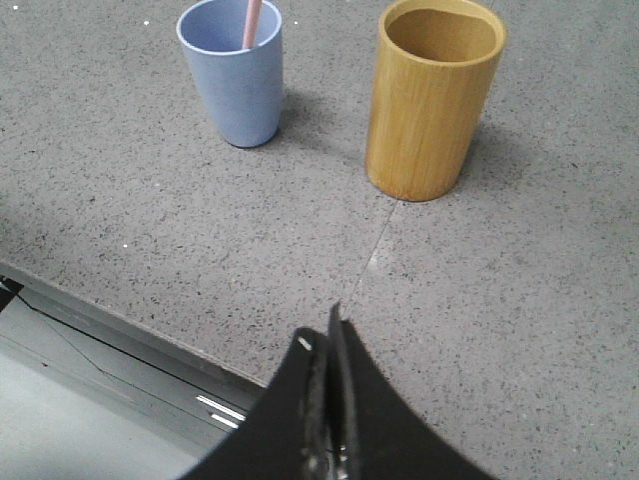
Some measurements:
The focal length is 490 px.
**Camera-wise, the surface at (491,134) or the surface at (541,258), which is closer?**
the surface at (541,258)

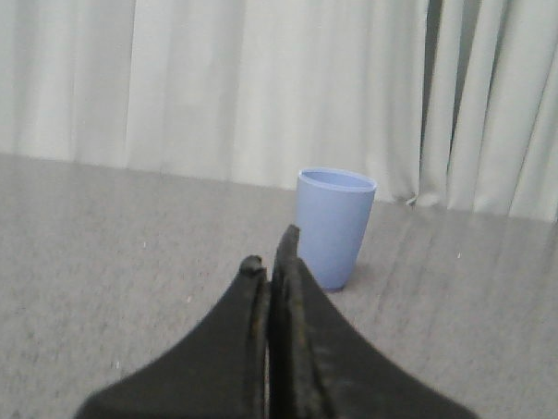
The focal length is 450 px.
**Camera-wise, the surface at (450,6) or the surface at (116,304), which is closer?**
the surface at (116,304)

